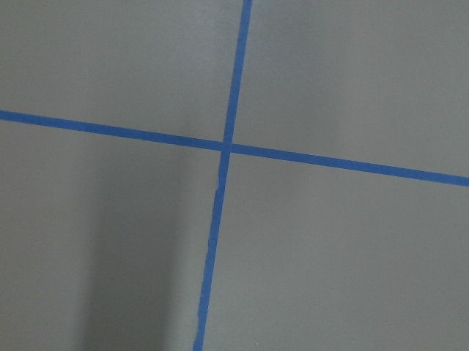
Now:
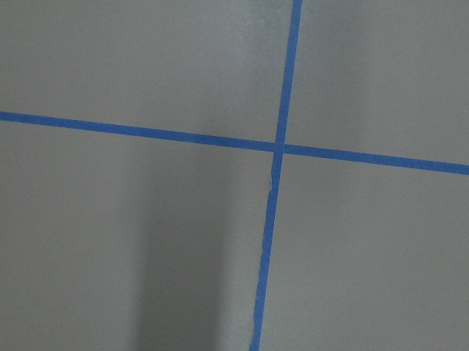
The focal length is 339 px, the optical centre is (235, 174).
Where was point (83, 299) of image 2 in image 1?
[22, 299]
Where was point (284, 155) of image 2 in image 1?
[231, 154]
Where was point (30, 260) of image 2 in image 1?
out of view
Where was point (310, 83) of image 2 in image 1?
[258, 85]
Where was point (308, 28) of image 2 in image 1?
[257, 31]
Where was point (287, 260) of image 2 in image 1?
[232, 258]
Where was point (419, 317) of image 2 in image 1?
[356, 311]
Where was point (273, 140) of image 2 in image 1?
[221, 139]
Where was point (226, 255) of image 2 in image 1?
[171, 253]
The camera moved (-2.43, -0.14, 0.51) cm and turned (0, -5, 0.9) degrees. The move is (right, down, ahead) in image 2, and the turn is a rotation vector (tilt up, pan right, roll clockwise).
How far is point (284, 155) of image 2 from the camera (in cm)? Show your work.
In image 1: (231, 154)
Lens distortion: small
Without the rotation = (231, 154) rotated by (0, 5, -0.9) degrees = (260, 154)
Disparity in x = 260 - 284 = -24 px
Pixels from centre = 260 - 235 = 25 px
Depth = (focal length × move right - pixels from centre × move ahead) / disparity = (339 × (-2.43) - 25 × 0.51) / (-24) = (-823.77 - 12.75) / (-24) = -836.52 / (-24) = 34.9 cm
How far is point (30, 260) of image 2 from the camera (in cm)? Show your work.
In image 1: out of view, so can't triangulate
Estimated depth ≈ 36.3 cm
